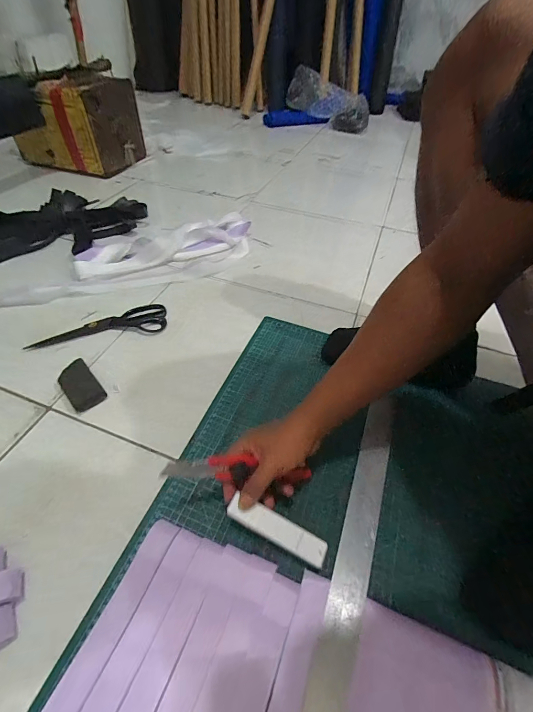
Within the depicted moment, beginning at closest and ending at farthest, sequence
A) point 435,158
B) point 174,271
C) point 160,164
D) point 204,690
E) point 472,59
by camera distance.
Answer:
point 204,690 → point 472,59 → point 435,158 → point 174,271 → point 160,164

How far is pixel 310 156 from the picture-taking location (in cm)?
133.5

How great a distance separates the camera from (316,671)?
12.15 inches

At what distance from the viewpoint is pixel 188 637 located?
322 mm

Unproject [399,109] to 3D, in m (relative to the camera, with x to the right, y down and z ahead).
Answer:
(0.743, -1.371, 1.819)

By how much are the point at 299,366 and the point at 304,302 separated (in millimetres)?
175

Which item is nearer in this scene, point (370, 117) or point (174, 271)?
point (174, 271)

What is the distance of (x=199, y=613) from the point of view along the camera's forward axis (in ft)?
1.094

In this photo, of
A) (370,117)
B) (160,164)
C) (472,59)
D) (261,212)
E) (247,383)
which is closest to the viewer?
(472,59)

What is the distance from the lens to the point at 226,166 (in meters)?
1.241

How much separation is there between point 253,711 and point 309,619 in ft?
0.275

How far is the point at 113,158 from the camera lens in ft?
3.435

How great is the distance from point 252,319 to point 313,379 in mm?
184

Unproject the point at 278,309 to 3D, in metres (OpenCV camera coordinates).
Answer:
(0.025, -0.095, 0.670)

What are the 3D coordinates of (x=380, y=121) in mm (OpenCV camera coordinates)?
(587, -1203, 1677)

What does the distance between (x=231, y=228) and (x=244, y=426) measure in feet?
1.780

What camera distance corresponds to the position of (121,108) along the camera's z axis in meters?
0.928

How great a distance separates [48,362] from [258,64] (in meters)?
2.019

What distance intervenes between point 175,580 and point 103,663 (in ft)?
0.281

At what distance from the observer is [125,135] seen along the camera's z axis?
1.002 m

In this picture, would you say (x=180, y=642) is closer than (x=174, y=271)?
Yes

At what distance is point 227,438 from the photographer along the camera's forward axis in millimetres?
472
